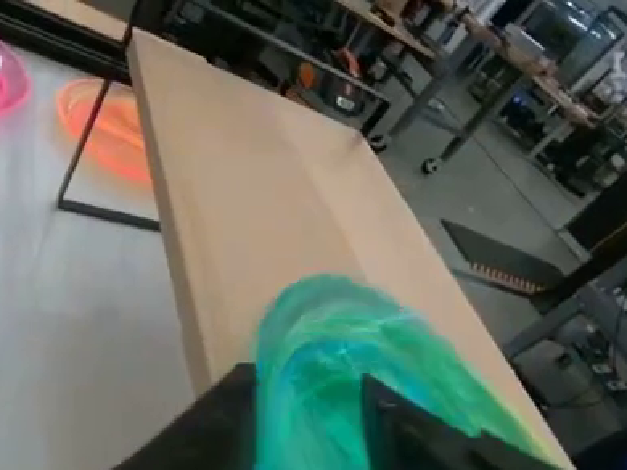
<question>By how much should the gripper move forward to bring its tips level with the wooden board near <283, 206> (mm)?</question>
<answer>166 millimetres.</answer>
